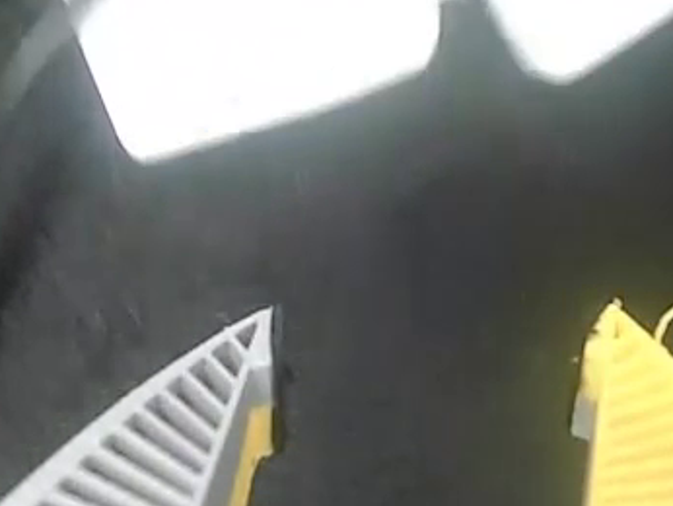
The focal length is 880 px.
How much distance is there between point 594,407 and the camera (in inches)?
4.31

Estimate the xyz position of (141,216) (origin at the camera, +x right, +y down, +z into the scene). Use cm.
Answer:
(-3.4, -0.6, 15.7)

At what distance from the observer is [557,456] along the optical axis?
0.554ft

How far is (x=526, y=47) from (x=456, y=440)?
3.03 inches

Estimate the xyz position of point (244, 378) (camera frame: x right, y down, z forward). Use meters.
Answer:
(-0.011, 0.016, 0.112)

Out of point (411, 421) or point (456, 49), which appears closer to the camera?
point (456, 49)

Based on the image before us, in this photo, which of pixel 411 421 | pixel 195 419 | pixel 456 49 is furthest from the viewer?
pixel 411 421

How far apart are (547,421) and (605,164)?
0.163ft

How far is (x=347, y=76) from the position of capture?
0.407ft

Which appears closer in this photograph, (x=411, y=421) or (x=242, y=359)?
(x=242, y=359)

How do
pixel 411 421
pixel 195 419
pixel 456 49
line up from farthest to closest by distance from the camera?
pixel 411 421 > pixel 456 49 > pixel 195 419

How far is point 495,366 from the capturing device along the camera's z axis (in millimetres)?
164

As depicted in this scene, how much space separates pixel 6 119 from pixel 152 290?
3.8 centimetres

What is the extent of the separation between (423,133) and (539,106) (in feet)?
0.07

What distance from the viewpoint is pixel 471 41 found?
0.479ft

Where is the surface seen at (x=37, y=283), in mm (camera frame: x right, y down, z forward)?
(-53, 5, 161)

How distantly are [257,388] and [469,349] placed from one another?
0.06 m

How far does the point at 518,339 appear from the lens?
0.16 m

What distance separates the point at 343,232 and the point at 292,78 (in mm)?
39

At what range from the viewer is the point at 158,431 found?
4.06 inches

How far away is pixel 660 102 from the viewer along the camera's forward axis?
14.9 cm

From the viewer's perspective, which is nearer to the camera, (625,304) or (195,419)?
(195,419)

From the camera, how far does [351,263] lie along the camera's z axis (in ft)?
0.52
